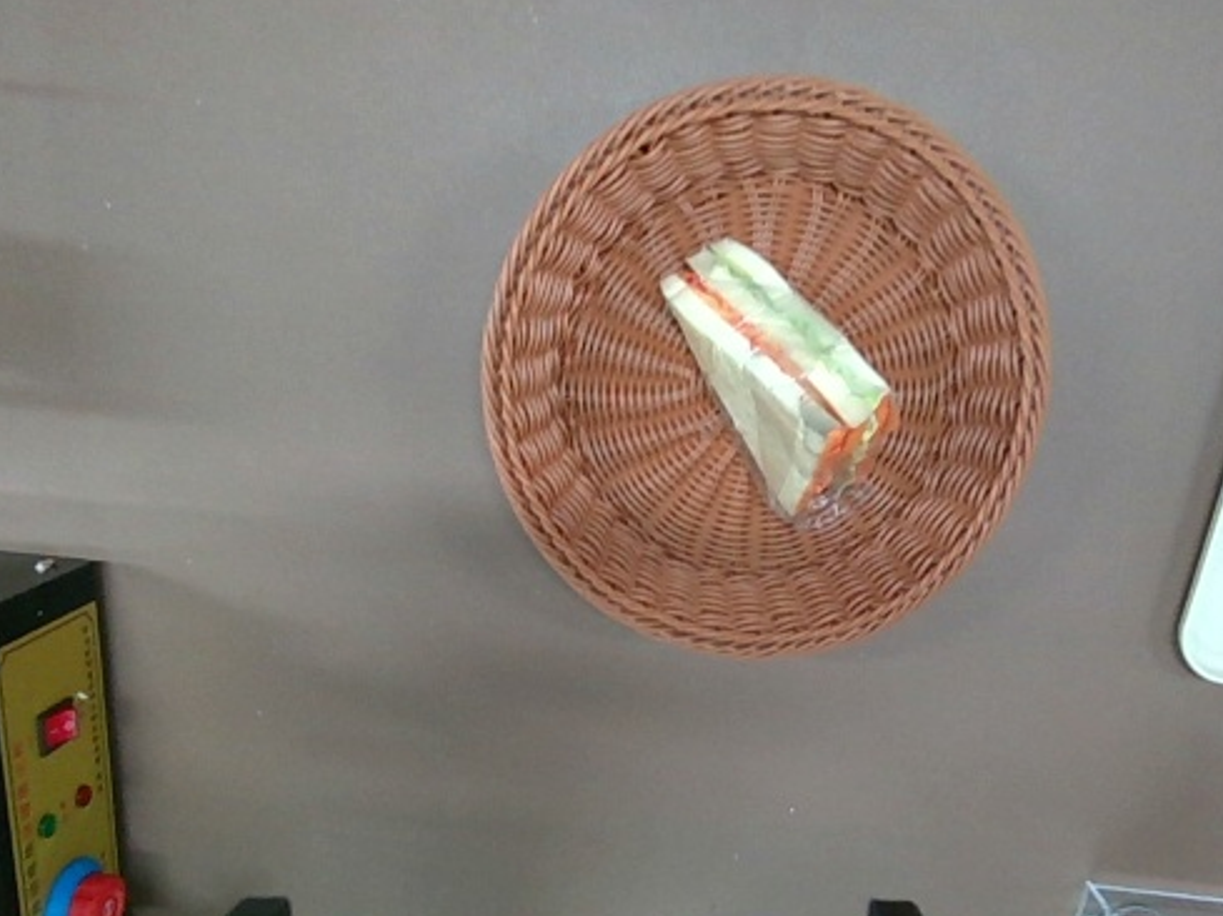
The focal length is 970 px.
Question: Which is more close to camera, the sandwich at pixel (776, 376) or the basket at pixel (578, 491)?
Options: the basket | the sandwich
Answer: the sandwich

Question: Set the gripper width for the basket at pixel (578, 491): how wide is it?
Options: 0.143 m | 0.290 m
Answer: 0.290 m

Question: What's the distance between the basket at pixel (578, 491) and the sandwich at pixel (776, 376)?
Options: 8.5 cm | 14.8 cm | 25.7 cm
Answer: 14.8 cm

